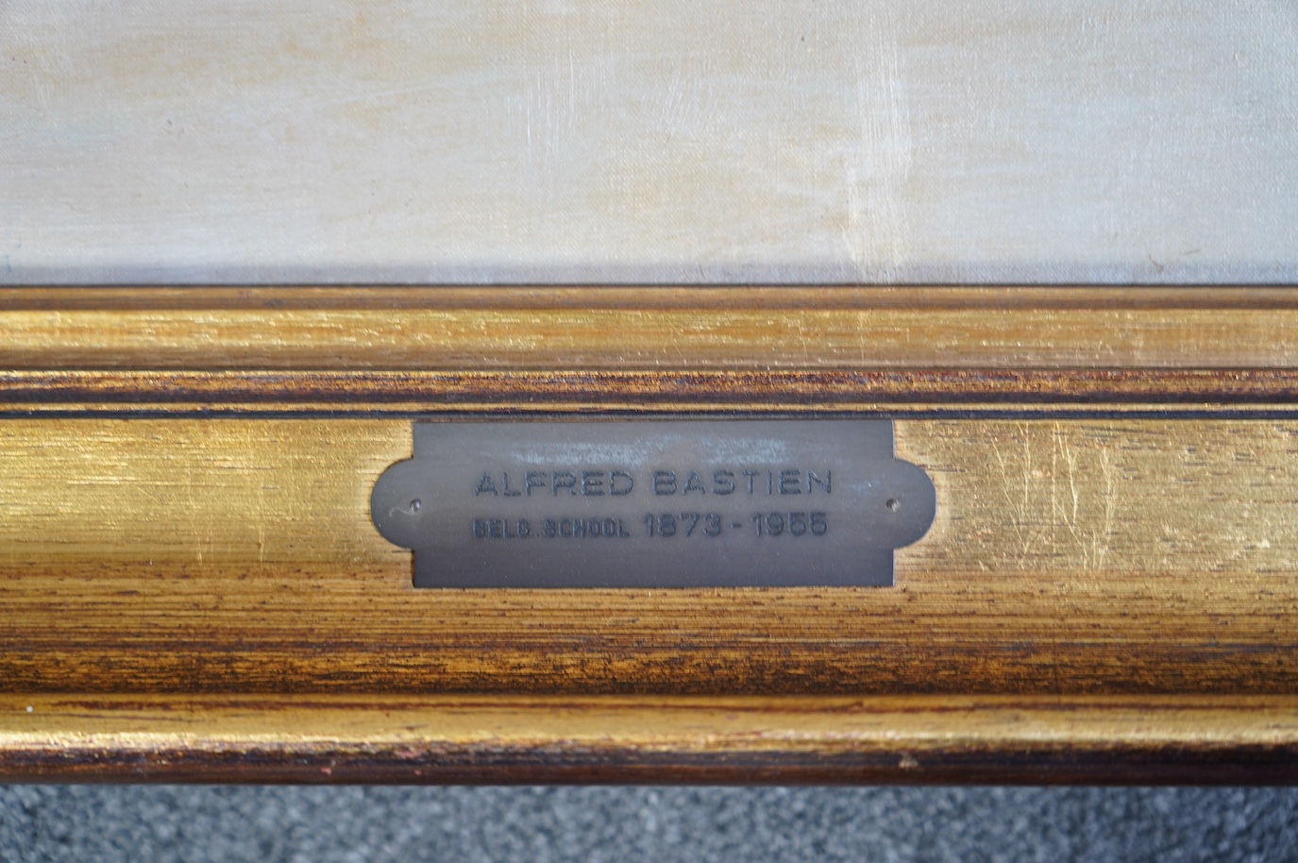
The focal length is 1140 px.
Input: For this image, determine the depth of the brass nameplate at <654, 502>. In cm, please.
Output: 17.1 centimetres
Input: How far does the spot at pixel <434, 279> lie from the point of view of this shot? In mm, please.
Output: 174 millimetres
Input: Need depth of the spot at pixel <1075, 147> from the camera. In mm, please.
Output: 174 millimetres
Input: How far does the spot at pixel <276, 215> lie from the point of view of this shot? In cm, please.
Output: 17.5 centimetres
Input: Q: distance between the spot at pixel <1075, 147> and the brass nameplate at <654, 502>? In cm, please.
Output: 8.4 centimetres
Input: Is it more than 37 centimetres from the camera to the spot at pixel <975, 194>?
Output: no
